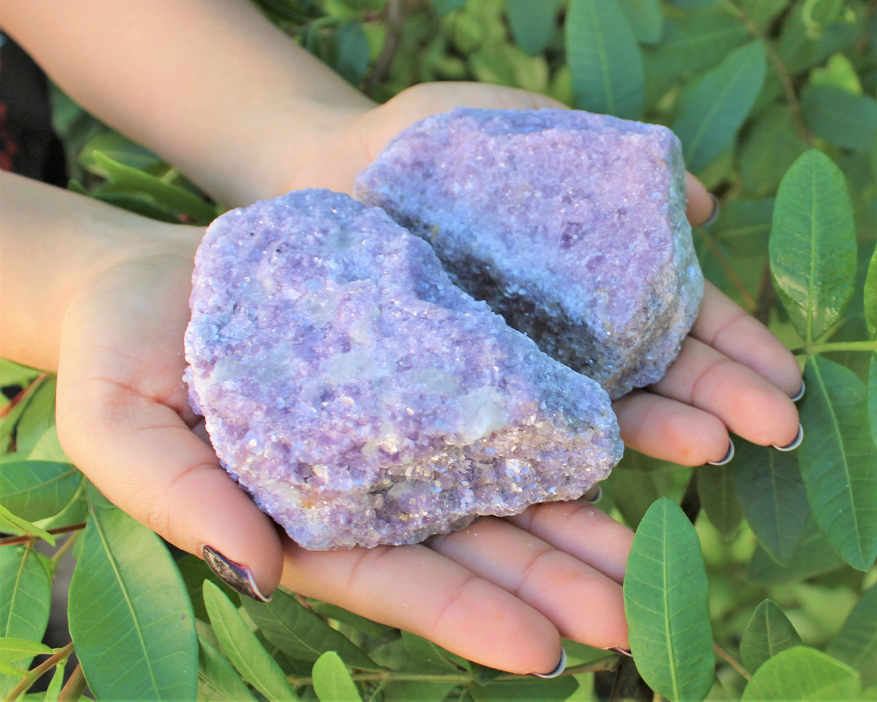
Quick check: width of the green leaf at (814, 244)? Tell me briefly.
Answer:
Just about 21 millimeters.
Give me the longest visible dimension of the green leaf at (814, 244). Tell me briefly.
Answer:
About 48 millimeters, I think.
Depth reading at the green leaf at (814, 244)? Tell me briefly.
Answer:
Close to 273 millimeters.
